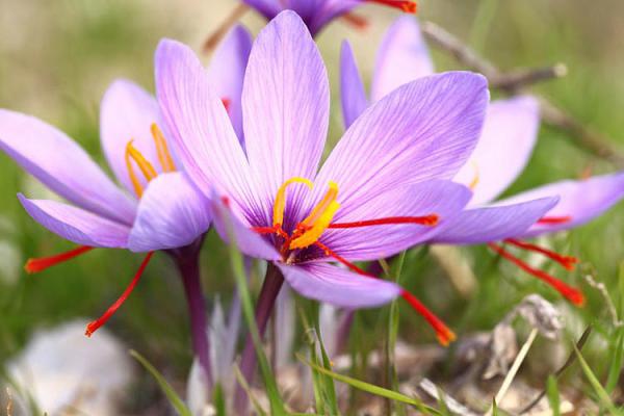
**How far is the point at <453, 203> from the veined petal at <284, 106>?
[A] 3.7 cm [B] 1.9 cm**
A

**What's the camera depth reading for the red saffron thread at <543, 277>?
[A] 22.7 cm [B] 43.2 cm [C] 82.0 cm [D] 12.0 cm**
A

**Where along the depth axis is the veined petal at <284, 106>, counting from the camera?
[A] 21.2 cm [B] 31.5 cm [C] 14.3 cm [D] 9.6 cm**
A

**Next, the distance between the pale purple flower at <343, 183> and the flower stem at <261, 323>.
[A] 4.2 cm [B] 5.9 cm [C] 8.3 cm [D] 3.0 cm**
D

